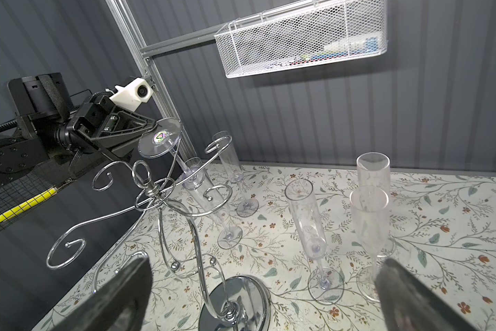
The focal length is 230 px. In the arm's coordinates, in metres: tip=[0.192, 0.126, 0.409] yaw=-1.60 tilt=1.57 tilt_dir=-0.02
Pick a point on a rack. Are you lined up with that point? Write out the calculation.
Rack: at (230, 311)
Spot straight below the gripper: below the picture
Error right in the picture: about -0.167 m
Error up in the picture: about 0.198 m
Picture right, in the arm's axes = (cos(yaw), sin(yaw)) = (cos(-1.60), sin(-1.60)) = (-0.029, -1.000)
Picture up, in the arm's axes = (-sin(yaw), cos(yaw)) = (1.000, -0.029)
Move = error right * picture right + error up * picture up = -0.167 * (-0.029, -1.000) + 0.198 * (1.000, -0.029) = (0.203, 0.161) m
New position = tip + move = (0.192, 0.126) + (0.203, 0.161) = (0.395, 0.287) m
Distance to move = sqrt(0.203^2 + 0.161^2) = 0.259 m
Lined up (within 0.02 m)? 0.259 >= 0.02, so no
